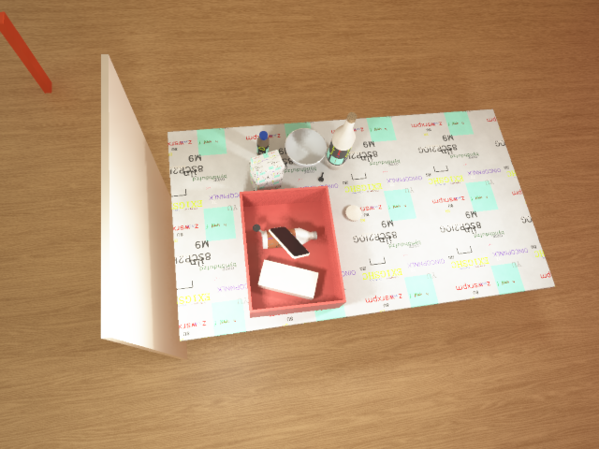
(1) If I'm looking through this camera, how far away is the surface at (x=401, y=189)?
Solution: 1.61 metres
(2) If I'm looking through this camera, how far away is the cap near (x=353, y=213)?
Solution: 1.54 metres
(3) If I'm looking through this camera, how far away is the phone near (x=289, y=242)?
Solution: 1.38 metres
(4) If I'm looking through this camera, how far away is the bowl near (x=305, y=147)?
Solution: 1.62 metres
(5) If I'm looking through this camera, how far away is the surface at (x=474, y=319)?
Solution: 2.36 metres
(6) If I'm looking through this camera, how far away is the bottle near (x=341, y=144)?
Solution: 1.44 metres
